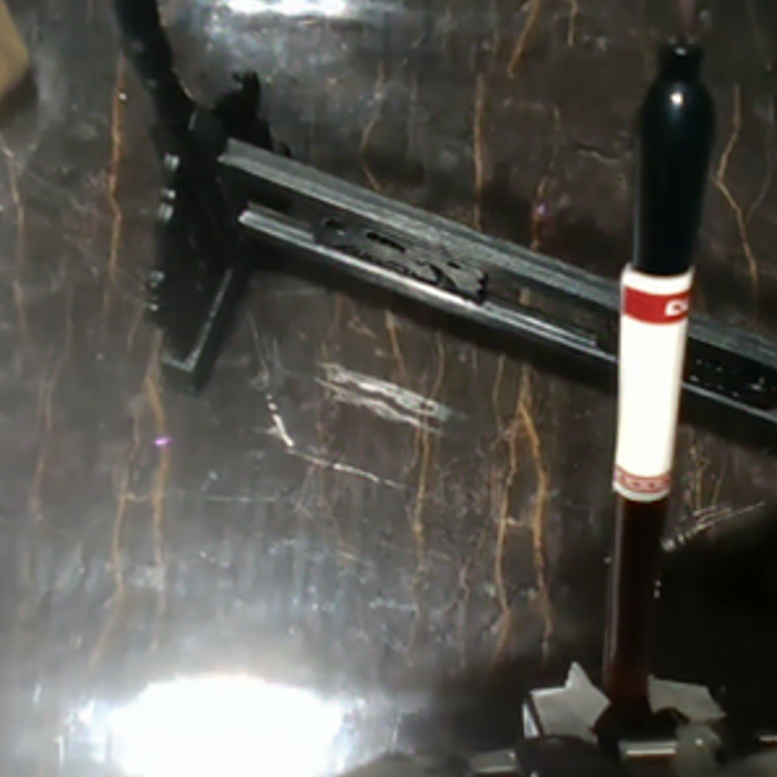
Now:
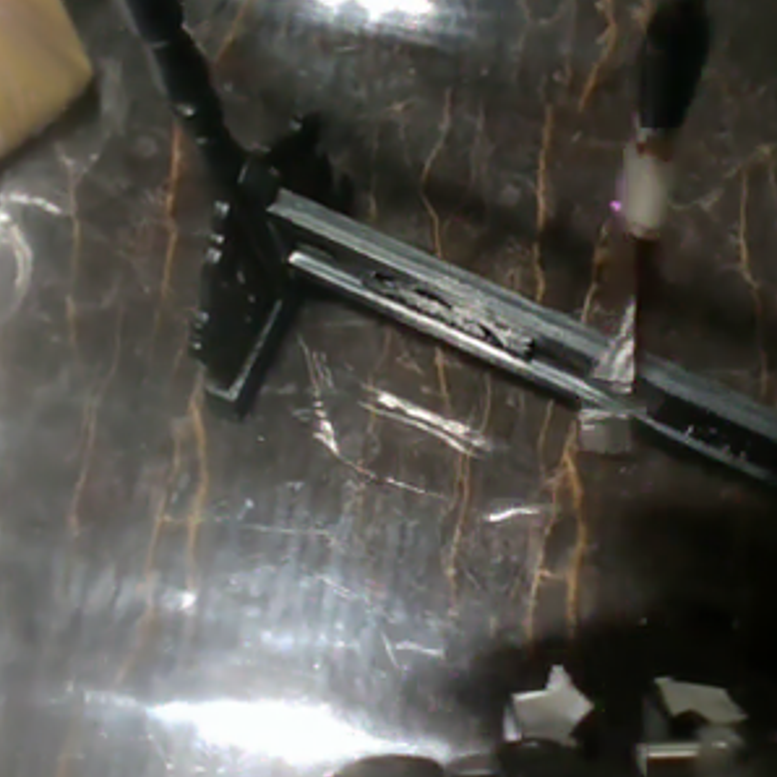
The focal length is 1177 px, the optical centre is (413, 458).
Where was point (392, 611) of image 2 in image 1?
[363, 571]
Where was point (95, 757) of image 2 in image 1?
[75, 740]
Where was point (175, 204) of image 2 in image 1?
[118, 185]
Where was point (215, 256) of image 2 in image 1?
[166, 214]
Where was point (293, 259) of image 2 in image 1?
[243, 218]
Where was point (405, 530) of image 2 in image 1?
[369, 490]
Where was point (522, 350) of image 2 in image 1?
[475, 290]
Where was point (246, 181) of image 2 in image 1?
[196, 129]
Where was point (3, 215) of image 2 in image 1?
out of view
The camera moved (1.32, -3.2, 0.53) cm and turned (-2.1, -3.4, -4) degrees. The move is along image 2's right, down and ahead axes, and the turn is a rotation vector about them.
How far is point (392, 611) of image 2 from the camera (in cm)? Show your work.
In image 1: (363, 571)
Lens distortion: small
Corrected for the turn = (363, 571) rotated by (2.1, 3.4, 4) degrees = (427, 526)
Disparity in y = 526 - 611 = -85 px
Pixels from centre = 526 - 458 = 68 px
Depth = (focal length * move down - pixels from centre * move ahead) / disparity = (1177 * (-3.2) - 68 * 0.53) / (-85) = (-3766.4 - 36.04) / (-85) = -3802.44 / (-85) = 44.7 cm
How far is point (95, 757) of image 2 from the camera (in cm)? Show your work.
In image 1: (75, 740)
Lens distortion: small
Corrected for the turn = (75, 740) rotated by (2.1, 3.4, 4) degrees = (135, 670)
Disparity in y = 670 - 757 = -87 px
Pixels from centre = 670 - 458 = 212 px
Depth = (focal length * move down - pixels from centre * move ahead) / disparity = (1177 * (-3.2) - 212 * 0.53) / (-87) = (-3766.4 - 112.36) / (-87) = -3878.76 / (-87) = 44.6 cm
